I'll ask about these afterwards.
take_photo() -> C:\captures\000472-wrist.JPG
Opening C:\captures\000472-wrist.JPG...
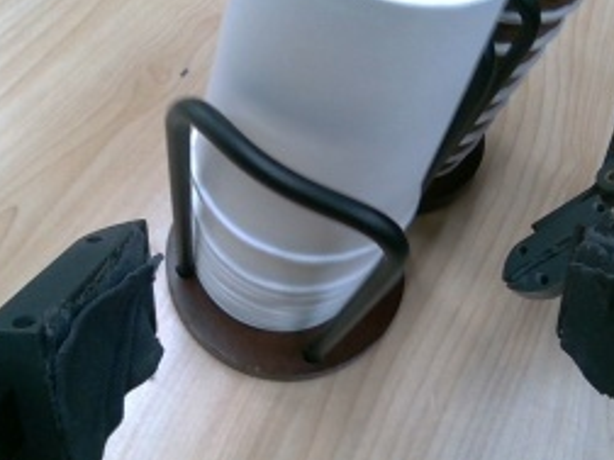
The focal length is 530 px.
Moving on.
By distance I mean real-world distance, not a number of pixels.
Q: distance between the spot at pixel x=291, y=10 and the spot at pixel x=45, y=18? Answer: About 0.250 m.
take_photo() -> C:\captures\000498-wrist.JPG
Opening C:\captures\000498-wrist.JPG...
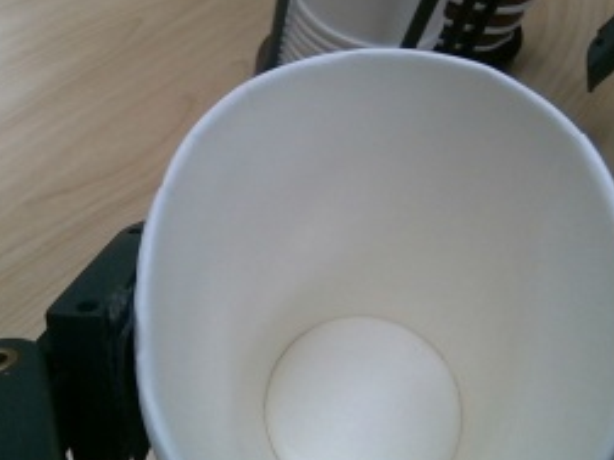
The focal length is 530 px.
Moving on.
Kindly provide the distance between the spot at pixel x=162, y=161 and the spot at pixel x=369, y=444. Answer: About 0.180 m.
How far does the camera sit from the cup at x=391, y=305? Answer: About 0.126 m.
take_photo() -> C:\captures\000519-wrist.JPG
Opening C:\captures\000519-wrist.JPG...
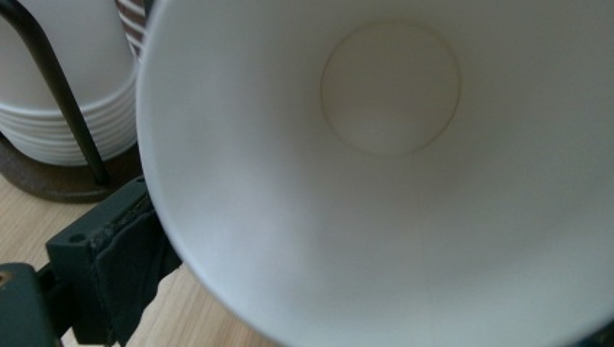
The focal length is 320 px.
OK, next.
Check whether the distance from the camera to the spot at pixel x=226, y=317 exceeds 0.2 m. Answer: No.
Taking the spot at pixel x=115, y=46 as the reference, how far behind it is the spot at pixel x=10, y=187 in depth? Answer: About 0.025 m.
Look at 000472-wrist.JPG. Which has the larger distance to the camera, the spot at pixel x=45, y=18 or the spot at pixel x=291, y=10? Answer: The spot at pixel x=45, y=18.
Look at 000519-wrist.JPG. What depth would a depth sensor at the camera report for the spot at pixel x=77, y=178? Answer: About 0.179 m.
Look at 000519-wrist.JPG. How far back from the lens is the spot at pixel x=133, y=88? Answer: About 0.174 m.
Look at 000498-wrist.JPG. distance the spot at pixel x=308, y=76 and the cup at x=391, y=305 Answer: About 0.062 m.
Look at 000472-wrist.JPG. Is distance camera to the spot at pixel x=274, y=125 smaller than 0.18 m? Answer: Yes.
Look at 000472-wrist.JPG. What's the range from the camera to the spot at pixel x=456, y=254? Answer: About 0.267 m.
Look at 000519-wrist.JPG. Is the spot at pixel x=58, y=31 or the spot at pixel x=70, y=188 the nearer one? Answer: The spot at pixel x=58, y=31.
